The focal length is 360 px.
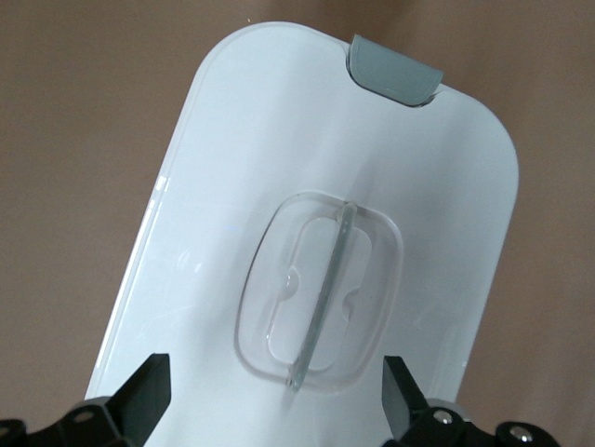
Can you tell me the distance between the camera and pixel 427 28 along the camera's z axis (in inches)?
15.81

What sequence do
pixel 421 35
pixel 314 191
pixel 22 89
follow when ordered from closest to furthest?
pixel 314 191, pixel 22 89, pixel 421 35

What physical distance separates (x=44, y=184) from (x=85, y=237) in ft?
0.21

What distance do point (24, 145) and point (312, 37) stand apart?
0.955 feet

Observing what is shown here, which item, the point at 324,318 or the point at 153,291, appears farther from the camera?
the point at 324,318

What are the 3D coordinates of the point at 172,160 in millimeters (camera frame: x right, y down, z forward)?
(-79, -41, 221)

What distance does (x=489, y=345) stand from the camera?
42.8 cm

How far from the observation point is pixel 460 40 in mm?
409

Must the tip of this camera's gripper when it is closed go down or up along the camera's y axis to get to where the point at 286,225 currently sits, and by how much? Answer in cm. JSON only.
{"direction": "up", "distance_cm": 6.3}

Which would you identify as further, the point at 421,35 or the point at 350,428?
the point at 421,35

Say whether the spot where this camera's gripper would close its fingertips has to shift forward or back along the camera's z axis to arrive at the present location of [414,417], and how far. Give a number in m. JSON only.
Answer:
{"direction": "back", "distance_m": 0.053}

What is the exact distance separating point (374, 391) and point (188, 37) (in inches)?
14.31

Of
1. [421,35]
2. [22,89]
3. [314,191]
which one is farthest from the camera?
[421,35]

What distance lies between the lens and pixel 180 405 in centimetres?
22.6

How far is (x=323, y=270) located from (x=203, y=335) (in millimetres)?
90

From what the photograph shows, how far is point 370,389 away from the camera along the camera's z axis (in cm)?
25.6

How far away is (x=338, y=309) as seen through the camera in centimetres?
25.1

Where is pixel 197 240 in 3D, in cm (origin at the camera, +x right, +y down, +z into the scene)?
(-6.5, 0.8, 22.6)

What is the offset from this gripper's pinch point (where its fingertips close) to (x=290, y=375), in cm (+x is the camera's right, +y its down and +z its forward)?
(0.4, 3.9, 8.1)

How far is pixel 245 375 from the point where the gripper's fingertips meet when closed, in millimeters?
86

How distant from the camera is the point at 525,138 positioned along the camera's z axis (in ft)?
1.41

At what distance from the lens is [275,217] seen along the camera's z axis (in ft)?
0.79

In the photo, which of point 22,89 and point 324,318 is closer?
point 324,318

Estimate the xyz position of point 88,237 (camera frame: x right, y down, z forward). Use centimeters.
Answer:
(-20.6, 0.9, 34.9)

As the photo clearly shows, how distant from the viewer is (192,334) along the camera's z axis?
228 mm

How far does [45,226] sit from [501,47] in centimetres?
53.0

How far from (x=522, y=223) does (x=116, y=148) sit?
461 millimetres
